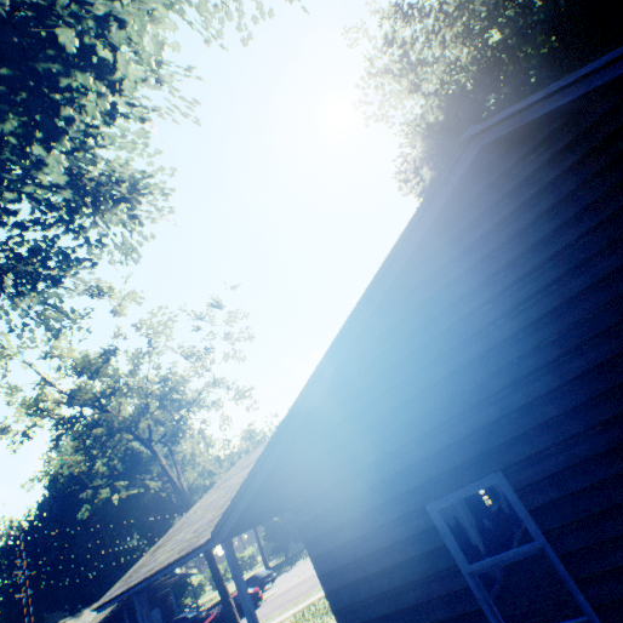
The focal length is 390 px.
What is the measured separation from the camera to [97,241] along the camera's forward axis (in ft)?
61.0

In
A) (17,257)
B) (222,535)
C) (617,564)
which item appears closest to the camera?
(617,564)

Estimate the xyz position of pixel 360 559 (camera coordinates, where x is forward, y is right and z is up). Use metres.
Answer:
(5.19, 0.66, -3.36)

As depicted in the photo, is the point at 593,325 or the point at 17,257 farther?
the point at 17,257

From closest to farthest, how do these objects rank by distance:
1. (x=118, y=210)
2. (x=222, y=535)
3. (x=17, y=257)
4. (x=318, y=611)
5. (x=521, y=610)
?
(x=222, y=535) → (x=521, y=610) → (x=17, y=257) → (x=318, y=611) → (x=118, y=210)

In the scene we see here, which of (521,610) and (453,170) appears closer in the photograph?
(453,170)

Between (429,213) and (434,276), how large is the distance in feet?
2.75

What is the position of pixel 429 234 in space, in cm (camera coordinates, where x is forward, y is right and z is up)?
(501, 152, 98)

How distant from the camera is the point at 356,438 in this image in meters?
5.41

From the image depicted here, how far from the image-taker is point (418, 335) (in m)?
5.05

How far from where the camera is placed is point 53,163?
36.6ft

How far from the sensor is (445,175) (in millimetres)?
4441

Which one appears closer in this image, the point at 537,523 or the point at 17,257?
the point at 537,523

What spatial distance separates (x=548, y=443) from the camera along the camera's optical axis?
4.10m

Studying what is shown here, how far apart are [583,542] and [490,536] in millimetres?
6939

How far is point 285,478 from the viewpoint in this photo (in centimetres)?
605

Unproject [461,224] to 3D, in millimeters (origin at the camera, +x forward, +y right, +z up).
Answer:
(4884, 1869, 1076)

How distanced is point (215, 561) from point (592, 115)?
2464 centimetres

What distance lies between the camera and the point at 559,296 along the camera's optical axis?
165 inches

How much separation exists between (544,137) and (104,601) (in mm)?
10747

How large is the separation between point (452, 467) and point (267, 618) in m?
25.7

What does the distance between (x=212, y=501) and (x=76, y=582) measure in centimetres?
5906

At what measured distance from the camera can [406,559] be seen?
190 inches
